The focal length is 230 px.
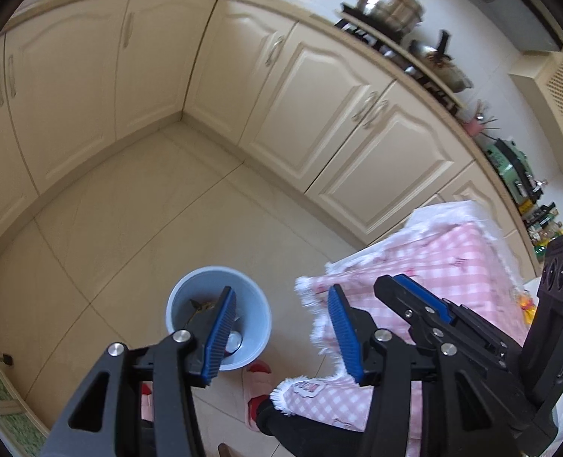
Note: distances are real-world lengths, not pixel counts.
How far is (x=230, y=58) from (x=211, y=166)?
1.748ft

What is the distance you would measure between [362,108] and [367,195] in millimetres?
372

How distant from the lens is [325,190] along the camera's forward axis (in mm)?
1026

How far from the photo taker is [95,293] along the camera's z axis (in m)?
0.558

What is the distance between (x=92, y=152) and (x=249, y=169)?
2.571 feet

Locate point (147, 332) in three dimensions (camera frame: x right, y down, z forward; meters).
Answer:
(-0.422, 0.323, 0.584)

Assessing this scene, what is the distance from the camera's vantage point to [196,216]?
88.4 centimetres

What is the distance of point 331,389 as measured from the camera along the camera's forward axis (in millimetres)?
326

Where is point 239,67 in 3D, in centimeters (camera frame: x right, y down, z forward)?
(-17.9, -69.5, 80.8)

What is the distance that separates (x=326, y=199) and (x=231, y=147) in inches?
21.68

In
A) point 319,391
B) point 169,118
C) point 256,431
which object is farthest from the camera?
point 169,118

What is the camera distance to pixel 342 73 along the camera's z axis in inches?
26.17

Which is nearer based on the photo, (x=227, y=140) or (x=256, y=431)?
(x=256, y=431)

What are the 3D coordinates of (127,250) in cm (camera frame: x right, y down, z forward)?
(-54.9, 7.4, 69.0)

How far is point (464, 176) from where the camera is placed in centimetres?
65.9

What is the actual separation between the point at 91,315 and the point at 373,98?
120.4cm

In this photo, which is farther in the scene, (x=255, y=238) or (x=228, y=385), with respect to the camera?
(x=255, y=238)

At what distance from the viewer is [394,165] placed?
0.795m

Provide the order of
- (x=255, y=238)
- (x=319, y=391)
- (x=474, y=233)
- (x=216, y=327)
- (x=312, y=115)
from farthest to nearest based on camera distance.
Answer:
(x=255, y=238)
(x=312, y=115)
(x=319, y=391)
(x=474, y=233)
(x=216, y=327)

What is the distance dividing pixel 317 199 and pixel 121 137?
97.9cm

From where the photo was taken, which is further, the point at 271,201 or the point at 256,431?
the point at 271,201

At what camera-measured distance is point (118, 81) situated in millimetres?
573

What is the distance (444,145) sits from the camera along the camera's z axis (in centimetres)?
64.1
